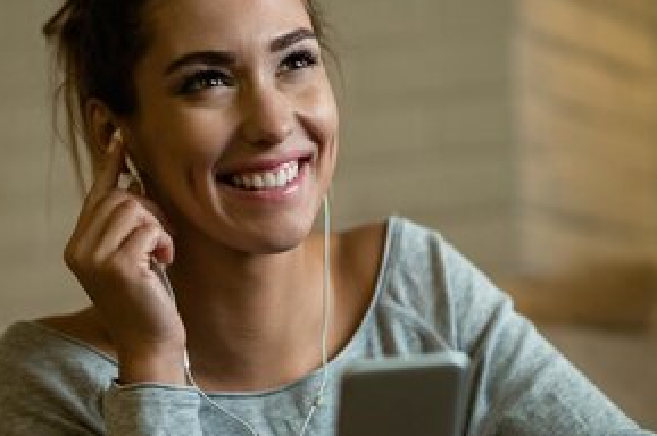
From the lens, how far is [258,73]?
1.51 m

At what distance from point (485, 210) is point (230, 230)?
5.89 ft

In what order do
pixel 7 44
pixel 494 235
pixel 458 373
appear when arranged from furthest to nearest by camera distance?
pixel 7 44, pixel 494 235, pixel 458 373

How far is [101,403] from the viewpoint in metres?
1.45

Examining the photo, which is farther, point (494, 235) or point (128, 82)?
point (494, 235)

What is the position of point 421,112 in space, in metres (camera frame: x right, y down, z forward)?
(0.16, -0.18, 3.37)

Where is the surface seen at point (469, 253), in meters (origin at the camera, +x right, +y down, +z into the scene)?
(0.24, 0.06, 3.29)

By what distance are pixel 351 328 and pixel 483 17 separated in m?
1.82

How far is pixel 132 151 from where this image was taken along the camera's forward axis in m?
1.61

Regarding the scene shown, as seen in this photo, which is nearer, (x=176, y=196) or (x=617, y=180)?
(x=176, y=196)

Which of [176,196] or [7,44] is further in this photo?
[7,44]

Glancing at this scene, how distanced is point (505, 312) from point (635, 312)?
1.26m

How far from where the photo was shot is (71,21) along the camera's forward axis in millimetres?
1696

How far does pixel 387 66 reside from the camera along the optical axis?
11.2 ft

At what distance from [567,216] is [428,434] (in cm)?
236

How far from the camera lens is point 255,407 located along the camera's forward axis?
4.89 ft

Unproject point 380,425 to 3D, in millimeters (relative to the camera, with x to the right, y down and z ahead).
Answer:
(28, 112, 1036)

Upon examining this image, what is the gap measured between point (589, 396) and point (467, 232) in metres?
1.84

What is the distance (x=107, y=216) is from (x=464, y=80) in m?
1.94

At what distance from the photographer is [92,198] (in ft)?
4.87

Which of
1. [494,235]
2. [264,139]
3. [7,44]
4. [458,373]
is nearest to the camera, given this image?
[458,373]

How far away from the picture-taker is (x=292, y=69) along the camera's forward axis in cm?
154

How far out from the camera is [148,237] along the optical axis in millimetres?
1417
